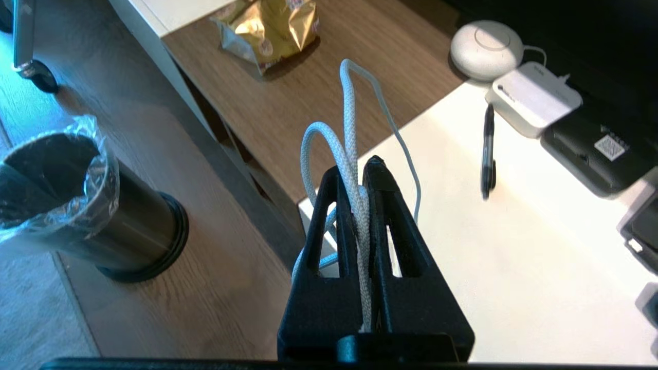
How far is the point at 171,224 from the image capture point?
78.1cm

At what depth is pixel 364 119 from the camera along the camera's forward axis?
1.500 ft

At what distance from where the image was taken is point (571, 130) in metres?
0.416

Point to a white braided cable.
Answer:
(350, 118)

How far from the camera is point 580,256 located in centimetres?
37.2

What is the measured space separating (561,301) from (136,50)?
4.276ft

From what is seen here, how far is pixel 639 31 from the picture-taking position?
0.412 meters

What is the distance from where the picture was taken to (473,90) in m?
0.481

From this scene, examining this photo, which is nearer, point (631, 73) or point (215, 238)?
point (631, 73)

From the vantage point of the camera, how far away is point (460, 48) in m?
0.473

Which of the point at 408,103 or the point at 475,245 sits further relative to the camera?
the point at 408,103

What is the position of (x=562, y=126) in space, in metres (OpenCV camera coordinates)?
(0.299, -0.078, 0.420)

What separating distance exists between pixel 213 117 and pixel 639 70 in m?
0.727

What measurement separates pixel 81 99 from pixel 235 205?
635mm

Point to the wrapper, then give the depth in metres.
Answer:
(267,31), 0.452 metres

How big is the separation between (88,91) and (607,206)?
1.299 meters

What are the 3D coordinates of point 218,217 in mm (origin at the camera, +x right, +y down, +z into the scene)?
(-279, 78, 832)

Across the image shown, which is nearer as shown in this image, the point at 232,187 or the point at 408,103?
the point at 408,103

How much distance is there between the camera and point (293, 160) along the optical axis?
43.1 cm
